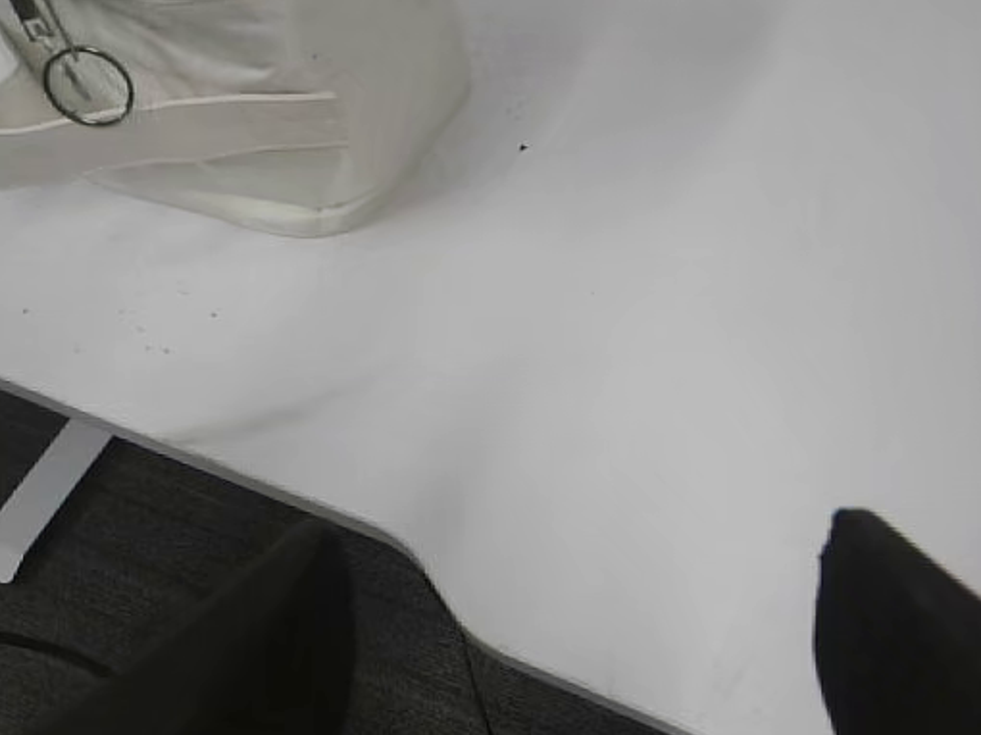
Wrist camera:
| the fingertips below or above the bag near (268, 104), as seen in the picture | below |
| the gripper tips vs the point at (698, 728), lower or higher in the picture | higher |
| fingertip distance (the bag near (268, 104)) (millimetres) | 281 |
